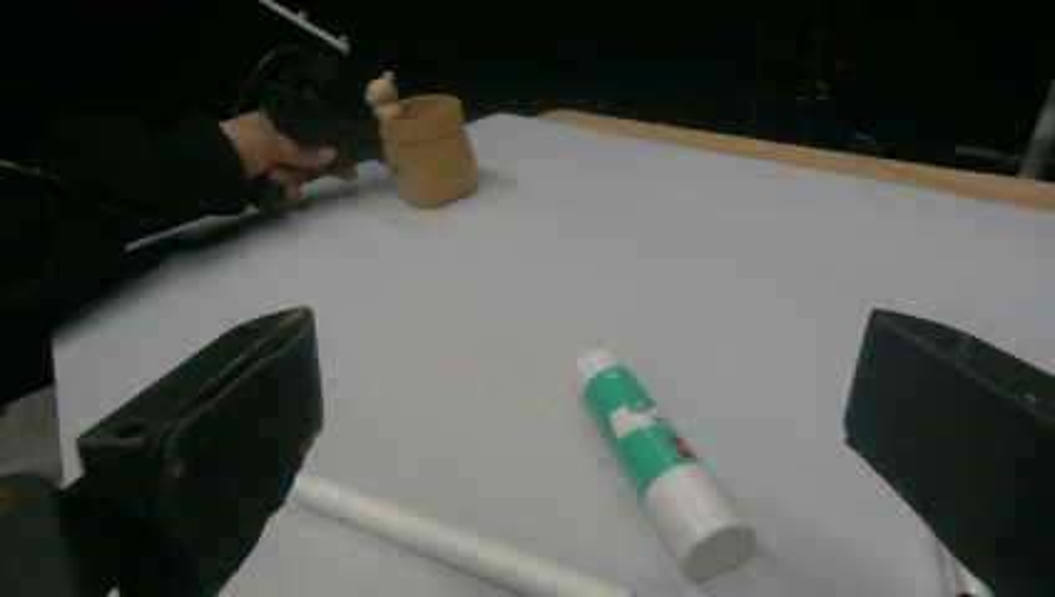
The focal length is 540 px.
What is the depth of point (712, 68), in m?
1.554
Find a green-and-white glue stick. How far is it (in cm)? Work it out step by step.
Location: (653, 458)
Edges: (630, 479), (687, 444)
Size in the image = √((687 − 630)² + (479 − 444)²) = 67 px
Actual size ≈ 2.3 cm
Depth = focal length × actual size ÷ size in the image = 540 × 2.3 ÷ 67 = 18.5 cm
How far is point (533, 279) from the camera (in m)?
0.344
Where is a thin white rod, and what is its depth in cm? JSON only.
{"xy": [436, 538], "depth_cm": 18.7}
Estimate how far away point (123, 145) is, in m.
0.385
